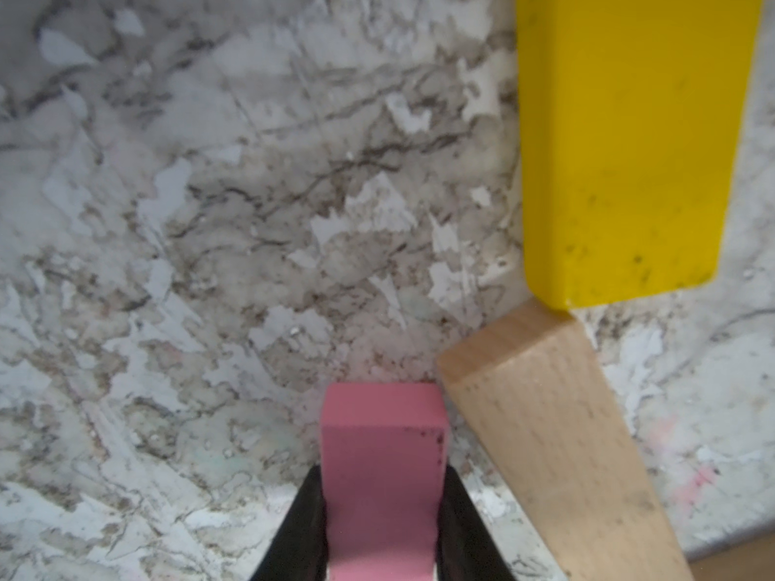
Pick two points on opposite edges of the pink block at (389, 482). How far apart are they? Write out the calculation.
Actual size ≈ 2.6 cm
Opposite edges: (322, 482), (443, 482)
Apparent size = 443 − 322 = 121 px
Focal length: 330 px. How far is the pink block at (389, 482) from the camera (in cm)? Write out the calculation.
Distance from the camera = focal length × actual size ÷ apparent size = 330 × 2.6 ÷ 121 = 7.1 cm
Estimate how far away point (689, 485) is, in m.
0.097
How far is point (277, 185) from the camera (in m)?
0.069
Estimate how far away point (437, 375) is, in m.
0.084
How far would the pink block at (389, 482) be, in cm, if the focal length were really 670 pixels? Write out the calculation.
Distance from the camera = focal length × actual size ÷ apparent size = 670 × 2.6 ÷ 121 = 14.4 cm
